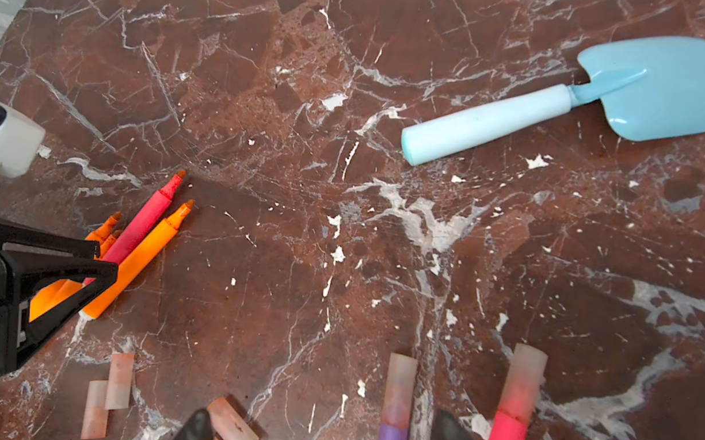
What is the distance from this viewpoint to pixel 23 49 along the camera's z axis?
1.576 feet

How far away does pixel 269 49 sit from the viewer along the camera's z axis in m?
0.36

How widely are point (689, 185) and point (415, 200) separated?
0.501ft

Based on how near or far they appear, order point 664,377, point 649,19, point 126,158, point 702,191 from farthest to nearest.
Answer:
point 126,158 > point 649,19 > point 702,191 > point 664,377

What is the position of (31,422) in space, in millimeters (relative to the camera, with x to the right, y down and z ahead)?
(-254, 150, 288)

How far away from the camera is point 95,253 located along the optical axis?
280 millimetres

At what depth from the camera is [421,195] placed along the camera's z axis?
276 mm

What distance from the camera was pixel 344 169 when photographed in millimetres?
297

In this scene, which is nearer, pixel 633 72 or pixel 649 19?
pixel 633 72

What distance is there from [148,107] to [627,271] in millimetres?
412

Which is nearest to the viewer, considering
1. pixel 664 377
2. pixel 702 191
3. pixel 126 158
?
pixel 664 377

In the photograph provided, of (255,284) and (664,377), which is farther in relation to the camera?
(255,284)

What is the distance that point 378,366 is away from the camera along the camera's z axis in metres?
0.25

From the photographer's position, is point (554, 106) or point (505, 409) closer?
point (505, 409)

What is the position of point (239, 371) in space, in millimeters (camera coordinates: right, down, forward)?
(-79, 98, 264)

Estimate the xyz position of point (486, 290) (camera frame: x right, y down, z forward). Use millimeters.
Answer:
(80, 40, 246)

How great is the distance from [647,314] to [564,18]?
0.650ft

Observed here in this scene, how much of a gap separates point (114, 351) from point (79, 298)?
66 millimetres

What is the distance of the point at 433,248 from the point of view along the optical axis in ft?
0.86

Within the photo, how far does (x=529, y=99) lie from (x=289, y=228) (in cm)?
18.1

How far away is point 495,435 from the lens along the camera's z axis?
212mm

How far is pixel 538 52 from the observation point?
0.29m
